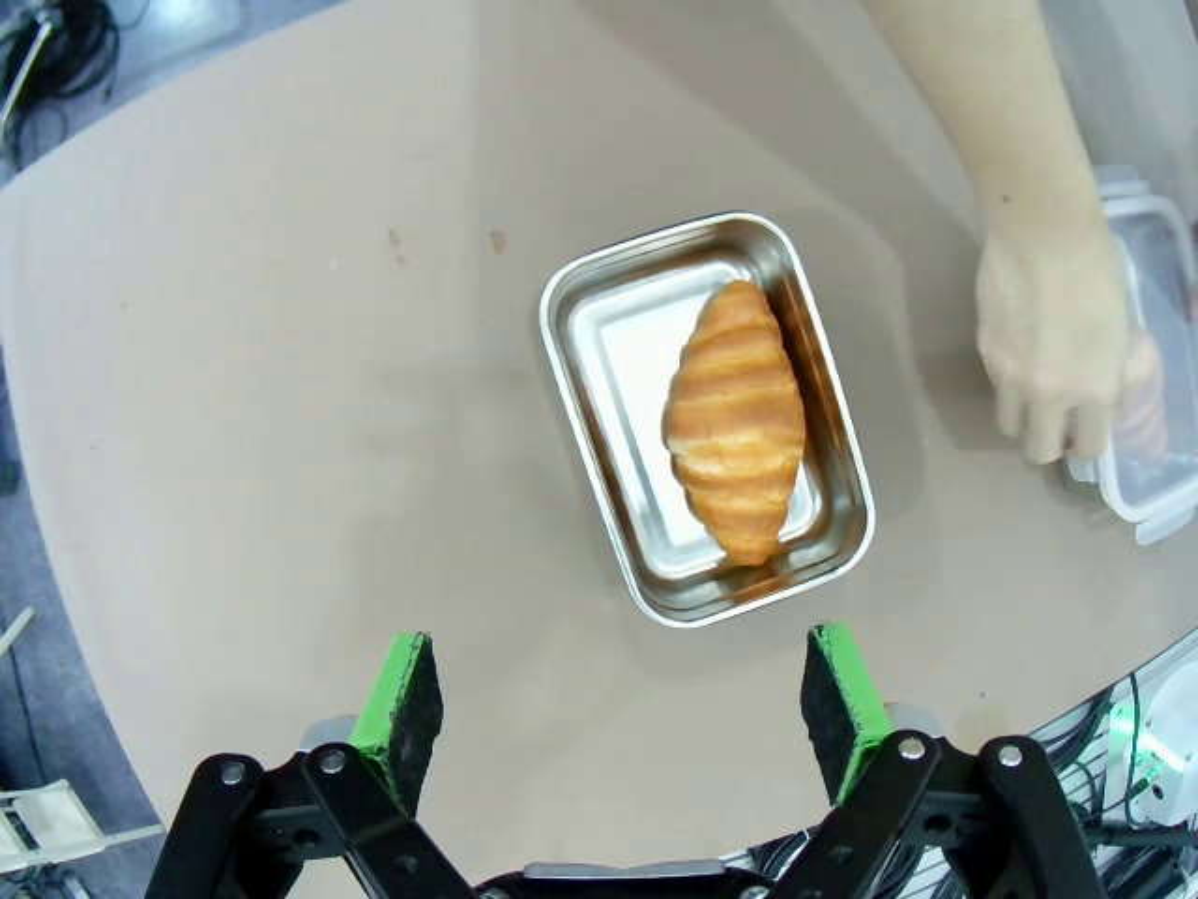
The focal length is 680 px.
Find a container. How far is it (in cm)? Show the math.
Location: (622, 308)
Edges: (649, 235), (771, 599)
Span in pixels = √((771 - 649)² + (599 - 235)²) = 384 px
Real span ≈ 19.2 cm
Distance = focal length · real span / span in pixels = 680 · 19.2 / 384 = 34.0 cm
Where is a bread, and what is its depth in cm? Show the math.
Location: (734, 429)
Edges: (702, 314), (772, 552)
Span in pixels = √((772 - 702)² + (552 - 314)²) = 248 px
Real span ≈ 12.8 cm
Distance = focal length · real span / span in pixels = 680 · 12.8 / 248 = 35.1 cm
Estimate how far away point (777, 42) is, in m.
0.341
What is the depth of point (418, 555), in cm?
36.9
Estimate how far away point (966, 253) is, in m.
0.357
